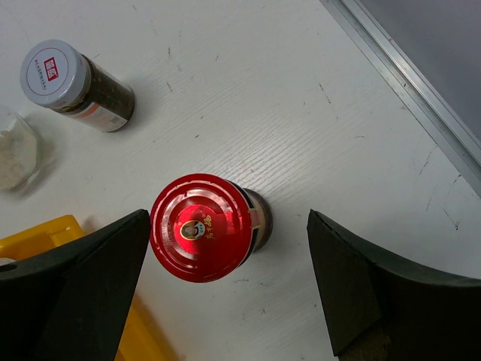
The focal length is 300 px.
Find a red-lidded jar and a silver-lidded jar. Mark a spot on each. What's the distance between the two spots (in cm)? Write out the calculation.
Red-lidded jar: at (211, 222), depth ≈ 17.5 cm
Silver-lidded jar: at (61, 79), depth ≈ 25.6 cm
Gap across the image ≈ 18.2 cm
Depth gap = 25.6 − 17.5 = 8.1 cm
Straight-line distance = √(gap across the image² + depth gap²) = √(18.2² + 8.1²) = 19.9 cm
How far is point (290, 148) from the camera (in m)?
0.304
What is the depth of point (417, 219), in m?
0.273
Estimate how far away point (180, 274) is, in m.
0.177
